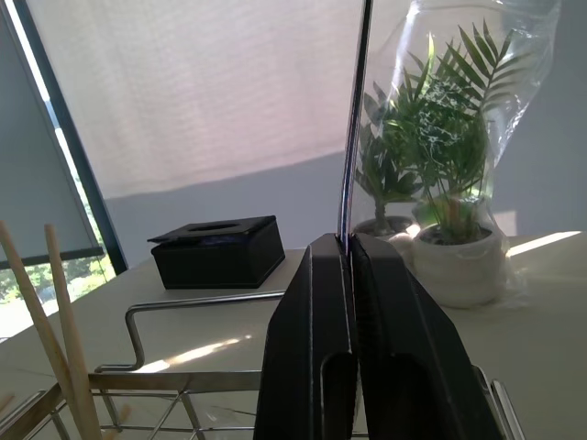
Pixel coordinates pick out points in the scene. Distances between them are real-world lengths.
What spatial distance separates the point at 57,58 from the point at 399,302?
4.077 ft

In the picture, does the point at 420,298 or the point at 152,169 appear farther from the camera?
the point at 152,169

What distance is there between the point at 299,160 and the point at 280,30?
0.936 feet

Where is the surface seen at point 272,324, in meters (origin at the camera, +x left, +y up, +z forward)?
(0.003, -0.019, 0.067)

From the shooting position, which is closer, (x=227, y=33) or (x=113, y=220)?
(x=227, y=33)

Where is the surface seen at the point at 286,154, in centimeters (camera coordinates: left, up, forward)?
(0.6, 15.7, 86.5)

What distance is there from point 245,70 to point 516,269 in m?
0.681

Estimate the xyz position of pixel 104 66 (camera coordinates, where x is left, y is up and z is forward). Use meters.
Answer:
(0.494, 0.411, 0.958)

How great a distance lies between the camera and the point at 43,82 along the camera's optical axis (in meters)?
1.057

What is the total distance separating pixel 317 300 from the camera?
0.067 m

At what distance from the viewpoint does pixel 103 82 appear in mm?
977

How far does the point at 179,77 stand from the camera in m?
0.894

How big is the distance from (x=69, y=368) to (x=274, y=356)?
0.186 metres

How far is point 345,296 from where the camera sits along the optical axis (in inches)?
2.68

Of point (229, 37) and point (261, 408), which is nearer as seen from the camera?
point (261, 408)

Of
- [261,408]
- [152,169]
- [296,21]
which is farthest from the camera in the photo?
[152,169]

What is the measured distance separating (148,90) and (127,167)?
23.8 cm

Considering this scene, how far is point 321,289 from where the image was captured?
70 millimetres

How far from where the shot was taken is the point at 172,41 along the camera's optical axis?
869 millimetres

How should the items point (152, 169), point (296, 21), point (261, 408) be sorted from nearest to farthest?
point (261, 408) → point (296, 21) → point (152, 169)

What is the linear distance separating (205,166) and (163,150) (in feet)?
0.438

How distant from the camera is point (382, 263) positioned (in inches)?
2.96

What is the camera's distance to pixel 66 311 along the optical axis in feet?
0.668
